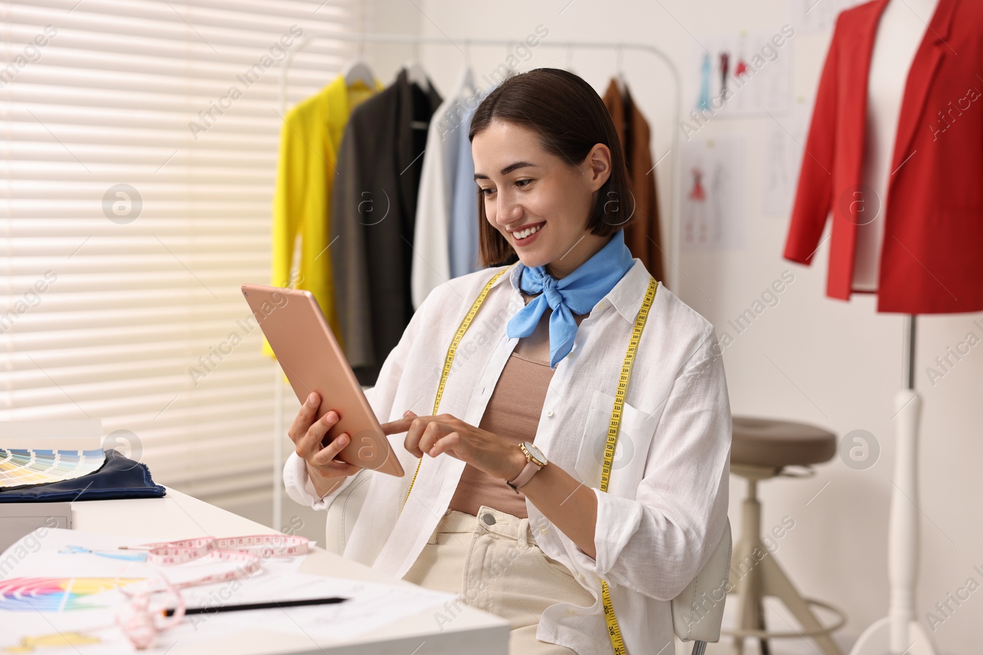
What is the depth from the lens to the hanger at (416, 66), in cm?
291.2
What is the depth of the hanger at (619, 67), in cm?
284.2
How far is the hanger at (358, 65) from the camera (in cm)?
291.8
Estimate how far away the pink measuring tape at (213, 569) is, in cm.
96.7
